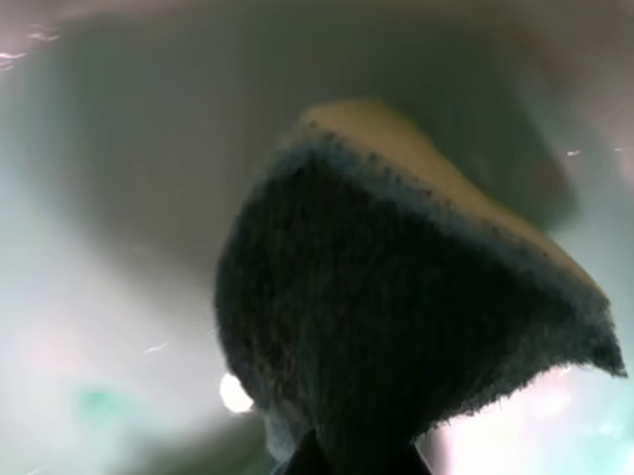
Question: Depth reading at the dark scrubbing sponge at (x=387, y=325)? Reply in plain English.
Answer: Approximately 7.6 cm.

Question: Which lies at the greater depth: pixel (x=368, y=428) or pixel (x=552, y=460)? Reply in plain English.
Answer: Pixel (x=552, y=460) is farther.

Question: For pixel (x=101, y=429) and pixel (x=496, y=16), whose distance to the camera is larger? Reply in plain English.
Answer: Pixel (x=101, y=429).

